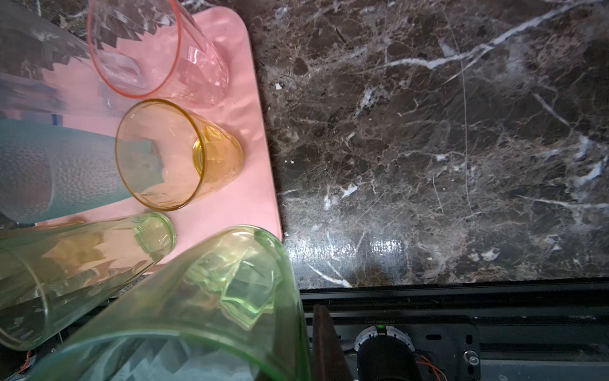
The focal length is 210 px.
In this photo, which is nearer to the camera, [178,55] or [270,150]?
[178,55]

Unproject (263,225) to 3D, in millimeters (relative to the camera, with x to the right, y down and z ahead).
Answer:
(-47, 33, 263)

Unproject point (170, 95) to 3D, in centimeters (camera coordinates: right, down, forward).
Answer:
(-11.0, -8.0, 17.9)

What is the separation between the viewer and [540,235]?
0.212m

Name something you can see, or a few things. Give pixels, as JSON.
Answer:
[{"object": "held glass", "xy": [204, 310]}, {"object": "green glass", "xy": [75, 264]}]

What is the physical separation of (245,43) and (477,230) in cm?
30.9

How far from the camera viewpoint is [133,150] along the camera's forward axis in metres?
0.191

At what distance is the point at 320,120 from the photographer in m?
0.235

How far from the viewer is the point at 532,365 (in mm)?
224

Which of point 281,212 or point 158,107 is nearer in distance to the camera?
point 158,107

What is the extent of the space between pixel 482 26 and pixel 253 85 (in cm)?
22.6

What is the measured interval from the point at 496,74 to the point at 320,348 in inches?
10.54

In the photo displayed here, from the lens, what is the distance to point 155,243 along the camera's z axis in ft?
0.870

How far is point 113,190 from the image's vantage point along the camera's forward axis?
218 millimetres

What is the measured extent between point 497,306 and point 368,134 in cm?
21.9

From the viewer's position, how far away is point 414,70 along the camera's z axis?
0.694ft

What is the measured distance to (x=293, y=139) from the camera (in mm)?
244

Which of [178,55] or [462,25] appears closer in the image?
[178,55]
